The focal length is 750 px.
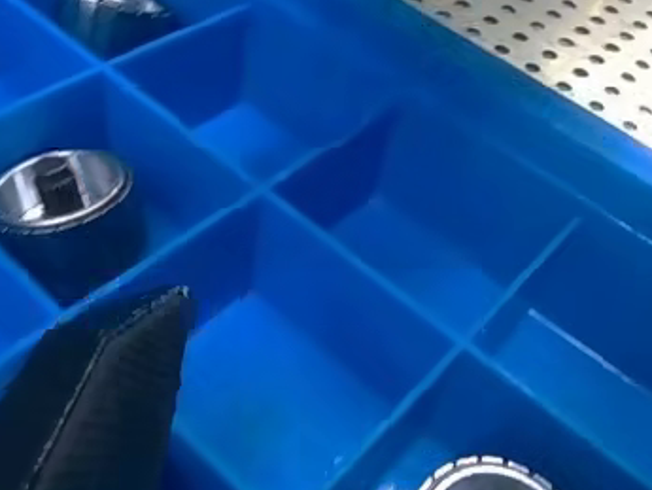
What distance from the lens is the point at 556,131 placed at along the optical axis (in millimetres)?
177

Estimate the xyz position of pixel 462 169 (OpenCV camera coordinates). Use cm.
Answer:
(3.6, -2.0, 19.6)

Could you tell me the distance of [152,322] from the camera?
3.61 inches

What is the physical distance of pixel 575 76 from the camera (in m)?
0.317

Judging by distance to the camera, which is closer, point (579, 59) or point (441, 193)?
point (441, 193)

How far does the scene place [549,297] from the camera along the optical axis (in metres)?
0.192

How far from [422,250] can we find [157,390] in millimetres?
122

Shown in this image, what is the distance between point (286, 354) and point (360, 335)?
2.0 centimetres

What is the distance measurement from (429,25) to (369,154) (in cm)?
3.7

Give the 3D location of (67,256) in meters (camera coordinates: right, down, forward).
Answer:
(-0.059, 0.003, 0.172)

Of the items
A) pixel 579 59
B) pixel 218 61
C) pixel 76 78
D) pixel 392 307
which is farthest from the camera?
pixel 579 59

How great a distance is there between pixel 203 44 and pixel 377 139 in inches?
2.28

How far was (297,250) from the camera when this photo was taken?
0.568 ft

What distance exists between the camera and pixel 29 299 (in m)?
0.148

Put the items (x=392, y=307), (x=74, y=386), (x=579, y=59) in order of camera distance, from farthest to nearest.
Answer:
1. (x=579, y=59)
2. (x=392, y=307)
3. (x=74, y=386)

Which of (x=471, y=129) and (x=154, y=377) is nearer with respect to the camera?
(x=154, y=377)

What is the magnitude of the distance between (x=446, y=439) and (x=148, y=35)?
0.492 ft

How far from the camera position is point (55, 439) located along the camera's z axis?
66 mm

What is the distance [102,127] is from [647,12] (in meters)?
0.292

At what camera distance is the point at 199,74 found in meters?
0.218

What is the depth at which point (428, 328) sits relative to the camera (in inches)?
6.19

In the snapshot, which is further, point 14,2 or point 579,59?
point 579,59

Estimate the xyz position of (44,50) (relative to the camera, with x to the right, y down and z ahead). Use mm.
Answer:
(-78, -54, 208)
